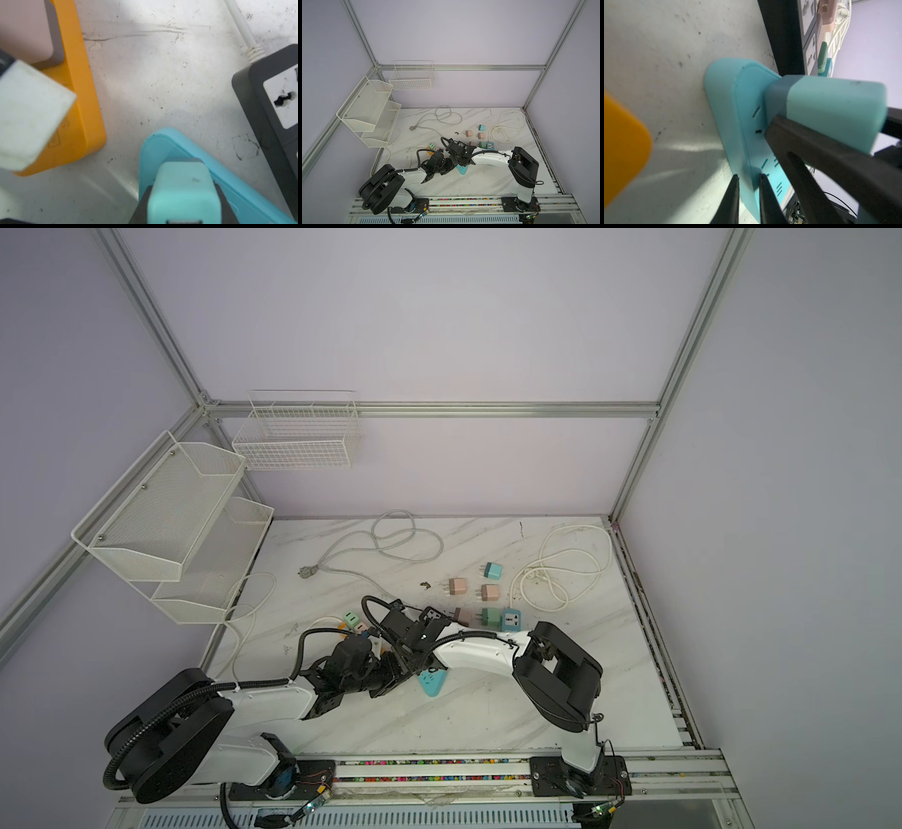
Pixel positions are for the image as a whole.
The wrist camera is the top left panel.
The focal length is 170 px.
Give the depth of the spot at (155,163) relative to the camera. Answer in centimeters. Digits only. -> 11.2
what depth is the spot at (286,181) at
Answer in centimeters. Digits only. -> 11.4
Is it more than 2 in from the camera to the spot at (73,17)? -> yep
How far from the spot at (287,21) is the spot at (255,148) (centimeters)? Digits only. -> 11.2
